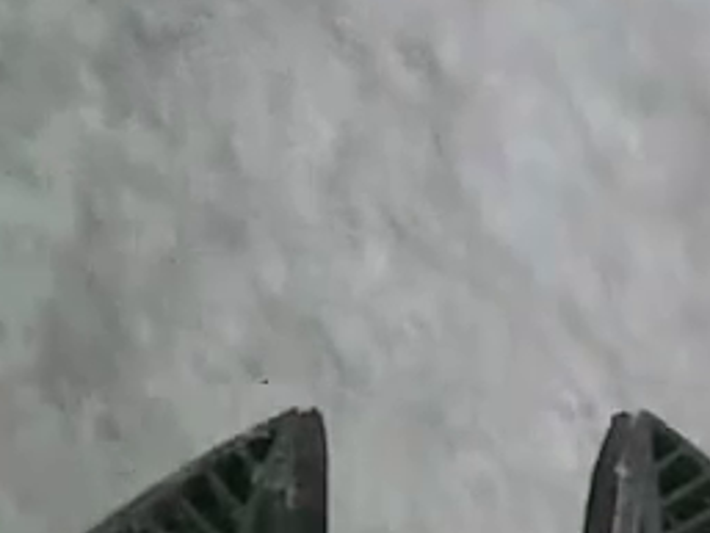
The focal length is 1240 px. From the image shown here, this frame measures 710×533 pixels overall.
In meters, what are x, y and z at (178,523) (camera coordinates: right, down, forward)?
(-0.016, 0.023, 0.114)

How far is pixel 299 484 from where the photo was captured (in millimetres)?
122

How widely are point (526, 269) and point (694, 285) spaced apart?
31 mm

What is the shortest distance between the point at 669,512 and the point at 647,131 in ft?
0.384

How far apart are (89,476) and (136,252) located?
4.4cm

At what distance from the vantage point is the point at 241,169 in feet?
0.741

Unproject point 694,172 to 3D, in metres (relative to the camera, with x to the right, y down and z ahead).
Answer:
(0.061, -0.017, 0.219)

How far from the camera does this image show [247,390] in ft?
0.764

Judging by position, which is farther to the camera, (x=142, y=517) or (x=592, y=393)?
(x=592, y=393)

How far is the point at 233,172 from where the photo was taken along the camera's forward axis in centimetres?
22.6

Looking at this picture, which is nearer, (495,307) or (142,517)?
(142,517)

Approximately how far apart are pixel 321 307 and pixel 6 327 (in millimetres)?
58

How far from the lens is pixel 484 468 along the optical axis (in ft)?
0.761

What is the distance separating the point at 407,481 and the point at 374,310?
3.3cm

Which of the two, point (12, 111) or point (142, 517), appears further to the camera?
point (12, 111)

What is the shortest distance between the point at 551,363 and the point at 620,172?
3.7 centimetres

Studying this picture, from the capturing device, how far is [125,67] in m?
0.224

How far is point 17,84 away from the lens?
0.743ft

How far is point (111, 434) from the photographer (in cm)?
23.6

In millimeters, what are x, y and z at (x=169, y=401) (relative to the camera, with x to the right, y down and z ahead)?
(-34, 25, 234)

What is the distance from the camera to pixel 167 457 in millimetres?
236
